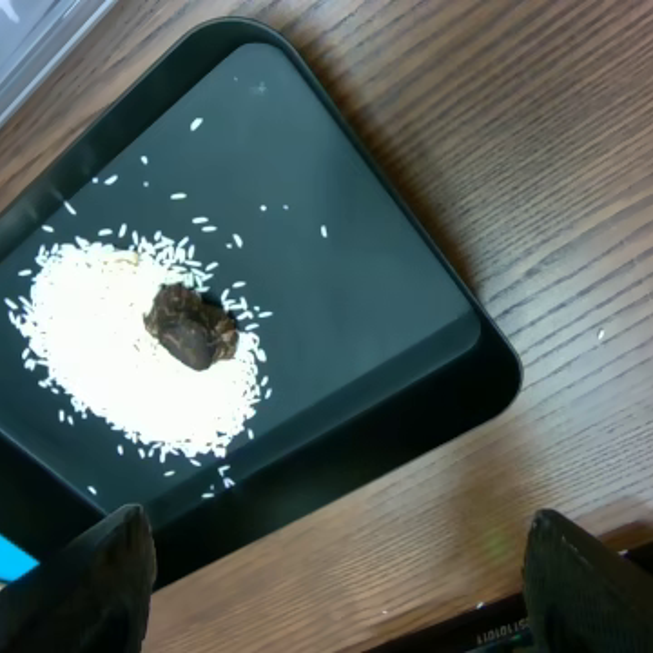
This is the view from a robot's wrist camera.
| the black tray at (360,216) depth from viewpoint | 25.2 centimeters |
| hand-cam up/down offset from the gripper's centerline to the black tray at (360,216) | up: 0.8 centimeters |
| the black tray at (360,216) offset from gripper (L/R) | right: 0.9 centimeters |
